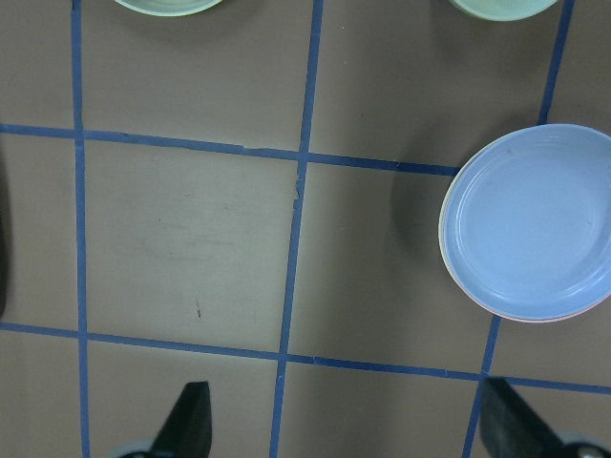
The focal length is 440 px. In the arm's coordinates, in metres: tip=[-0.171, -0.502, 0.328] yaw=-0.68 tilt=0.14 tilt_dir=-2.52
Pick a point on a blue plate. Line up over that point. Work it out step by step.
Blue plate: pixel (525, 219)
Where the gripper would land: (330, 211)
Error right in the image ≈ 0.210 m
Error up in the image ≈ -0.009 m
Image right, in the arm's axes = (cos(yaw), sin(yaw)) = (cos(-0.68), sin(-0.68)) = (0.778, -0.629)
Image up, in the arm's axes = (-sin(yaw), cos(yaw)) = (0.629, 0.778)
Move = error right * image right + error up * image up = 0.210 * (0.778, -0.629) + (-0.009) * (0.629, 0.778) = (0.158, -0.139) m
Goal = tip + move = (-0.171, -0.502) + (0.158, -0.139) = (-0.013, -0.641) m
Length of the move = sqrt(0.158^2 + (-0.139)^2) = 0.210 m
Lined up before moving (within 0.02 m)? 0.210 >= 0.02, so no
